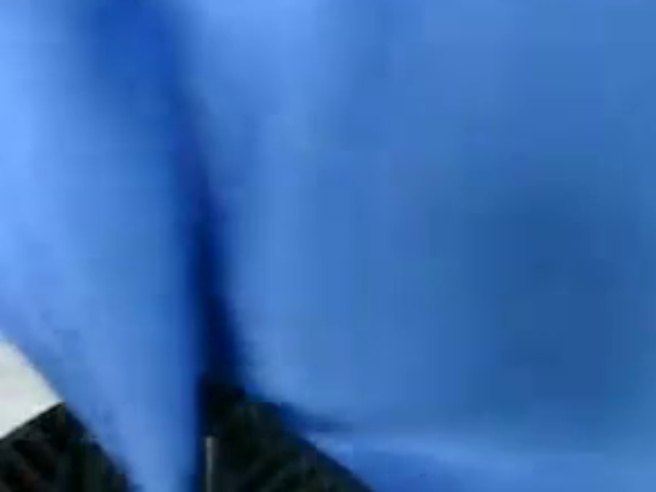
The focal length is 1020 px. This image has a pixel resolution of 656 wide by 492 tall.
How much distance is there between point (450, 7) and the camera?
0.361 ft

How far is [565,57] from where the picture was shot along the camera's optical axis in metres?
0.11

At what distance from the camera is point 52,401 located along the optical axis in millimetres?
129

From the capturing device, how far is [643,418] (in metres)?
0.14

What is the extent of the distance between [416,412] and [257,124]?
1.82 inches

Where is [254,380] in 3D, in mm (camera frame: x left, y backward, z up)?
(9, -132, -17)

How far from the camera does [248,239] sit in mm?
120

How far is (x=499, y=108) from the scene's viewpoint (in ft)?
0.38

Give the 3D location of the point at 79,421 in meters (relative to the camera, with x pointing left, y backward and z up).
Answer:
(0.029, -0.119, -0.021)

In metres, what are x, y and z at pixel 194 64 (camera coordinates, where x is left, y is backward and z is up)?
(0.014, -0.109, 0.020)

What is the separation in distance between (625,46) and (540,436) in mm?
53

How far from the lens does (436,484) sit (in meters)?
0.14

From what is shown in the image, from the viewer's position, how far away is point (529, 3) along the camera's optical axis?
0.363ft

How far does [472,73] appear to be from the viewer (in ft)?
0.37
